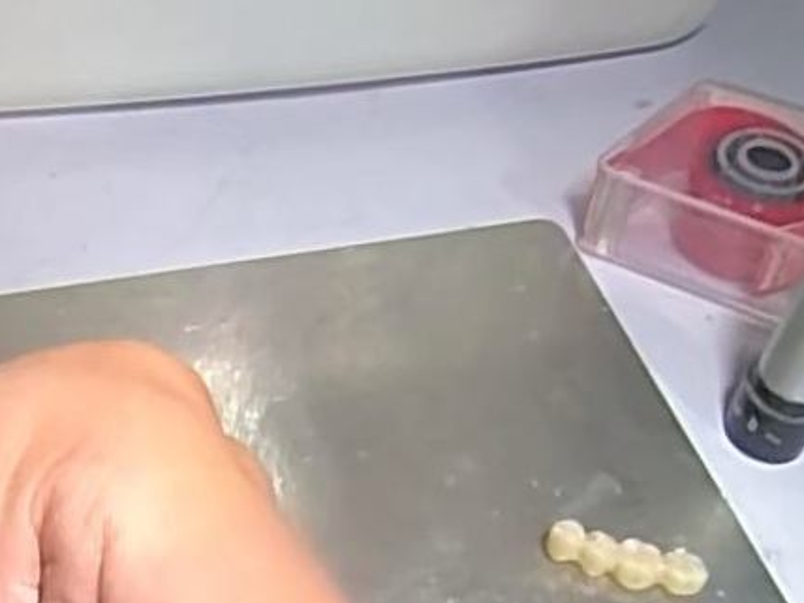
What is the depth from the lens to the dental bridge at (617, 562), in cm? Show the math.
Opposite edges: (544, 540), (707, 582)
Actual size across the view ≈ 3.5 cm
Size in pixels = √((707 − 544)² + (582 − 540)²) = 168 px
Focal length ≈ 1110 px
Distance from the camera = focal length × actual size / size in pixels = 1110 × 3.5 / 168 = 23.1 cm
